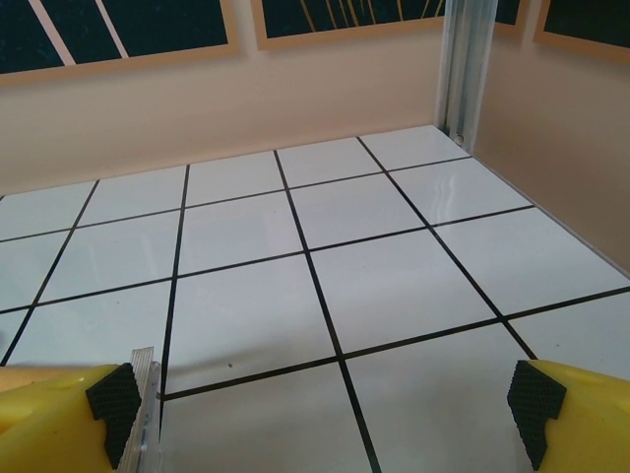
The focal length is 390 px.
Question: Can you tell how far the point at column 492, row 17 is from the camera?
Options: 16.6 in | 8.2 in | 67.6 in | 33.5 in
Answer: 16.6 in

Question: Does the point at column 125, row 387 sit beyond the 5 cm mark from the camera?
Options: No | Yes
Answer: Yes

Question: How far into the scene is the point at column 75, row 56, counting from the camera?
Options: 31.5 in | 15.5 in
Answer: 15.5 in

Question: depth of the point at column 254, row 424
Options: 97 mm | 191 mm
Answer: 191 mm

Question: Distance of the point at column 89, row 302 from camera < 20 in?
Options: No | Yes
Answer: Yes

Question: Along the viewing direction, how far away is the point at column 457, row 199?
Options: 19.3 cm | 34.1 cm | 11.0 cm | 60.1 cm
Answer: 34.1 cm

